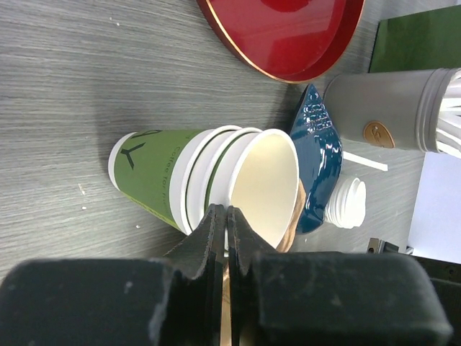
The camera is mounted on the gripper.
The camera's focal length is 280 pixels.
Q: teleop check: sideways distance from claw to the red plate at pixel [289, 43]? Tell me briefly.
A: Estimate: 8.0 centimeters to the right.
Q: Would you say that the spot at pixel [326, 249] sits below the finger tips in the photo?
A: Yes.
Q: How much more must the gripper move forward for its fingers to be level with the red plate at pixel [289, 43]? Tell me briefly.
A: 27.7 centimeters or so.
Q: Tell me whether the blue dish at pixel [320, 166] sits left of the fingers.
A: No
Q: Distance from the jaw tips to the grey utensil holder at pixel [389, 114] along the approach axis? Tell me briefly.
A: 20.8 centimeters in the pointing direction.
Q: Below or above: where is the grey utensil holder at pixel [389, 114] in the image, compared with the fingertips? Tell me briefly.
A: In the image, the grey utensil holder at pixel [389, 114] is above the fingertips.
